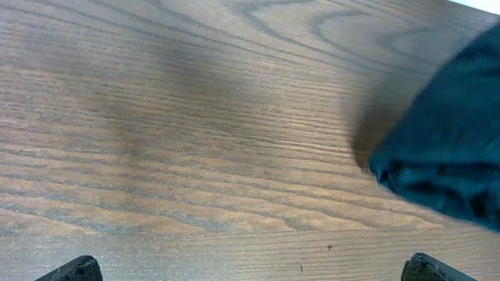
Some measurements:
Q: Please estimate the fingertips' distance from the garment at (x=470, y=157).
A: Approximately 22.8 cm.
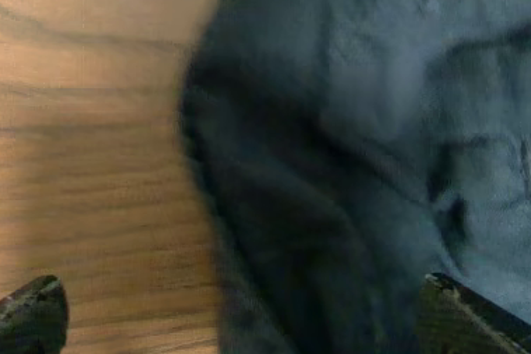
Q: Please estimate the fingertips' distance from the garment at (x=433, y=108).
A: Approximately 9.6 cm.
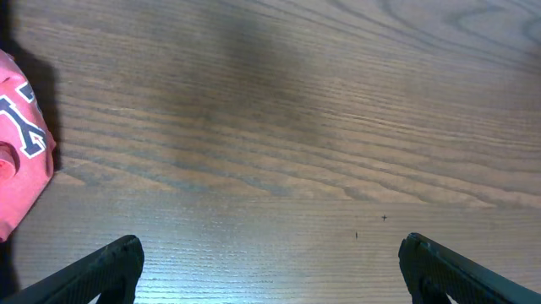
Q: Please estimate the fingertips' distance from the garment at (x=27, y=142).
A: Approximately 20.7 cm.
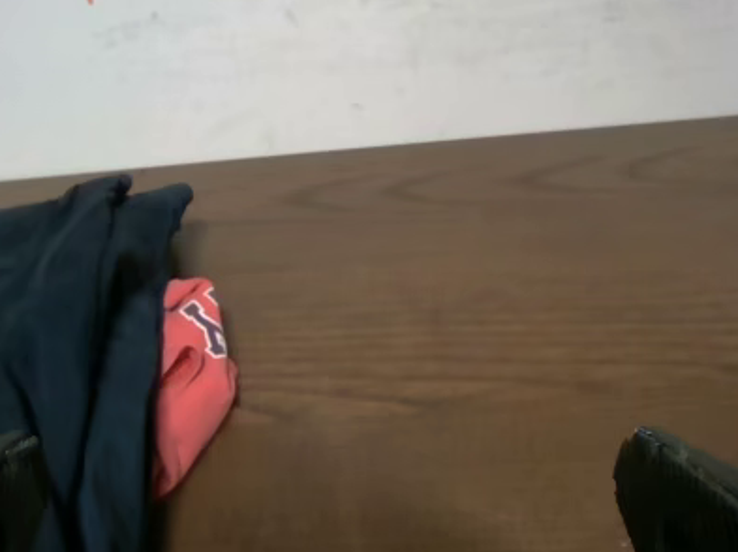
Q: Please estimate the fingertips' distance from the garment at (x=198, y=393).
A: Approximately 22.4 cm.
